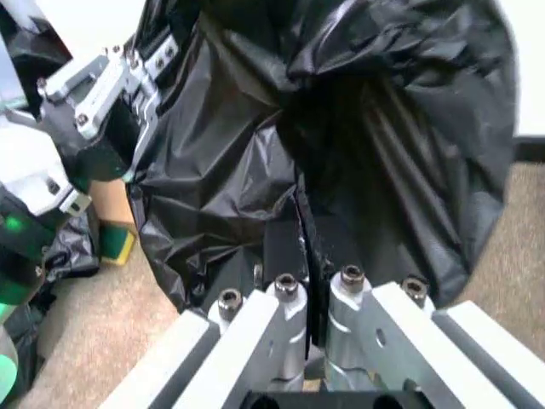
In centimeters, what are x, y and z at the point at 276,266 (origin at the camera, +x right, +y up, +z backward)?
(0.3, -1.5, -9.7)

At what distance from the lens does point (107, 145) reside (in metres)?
0.17

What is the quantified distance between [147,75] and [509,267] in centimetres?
60.3

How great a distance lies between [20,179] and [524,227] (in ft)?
2.31

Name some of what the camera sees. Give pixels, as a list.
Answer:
- bag [220,170]

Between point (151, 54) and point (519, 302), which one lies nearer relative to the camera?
point (151, 54)

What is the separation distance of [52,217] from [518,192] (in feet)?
2.35

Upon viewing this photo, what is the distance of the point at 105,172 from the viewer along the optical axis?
7.17 inches

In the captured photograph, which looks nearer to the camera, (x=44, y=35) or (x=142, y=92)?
(x=142, y=92)

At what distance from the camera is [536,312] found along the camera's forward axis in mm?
441

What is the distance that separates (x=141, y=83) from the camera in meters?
0.18

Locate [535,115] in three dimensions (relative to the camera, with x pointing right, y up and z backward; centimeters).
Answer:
(47.9, 12.6, -48.8)

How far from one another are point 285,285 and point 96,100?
0.15 metres

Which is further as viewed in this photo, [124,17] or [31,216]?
[124,17]

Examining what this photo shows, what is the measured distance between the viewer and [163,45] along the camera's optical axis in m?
0.19

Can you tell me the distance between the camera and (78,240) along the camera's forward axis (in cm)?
66.1

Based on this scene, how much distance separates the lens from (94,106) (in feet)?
0.53

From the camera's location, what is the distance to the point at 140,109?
0.19 meters
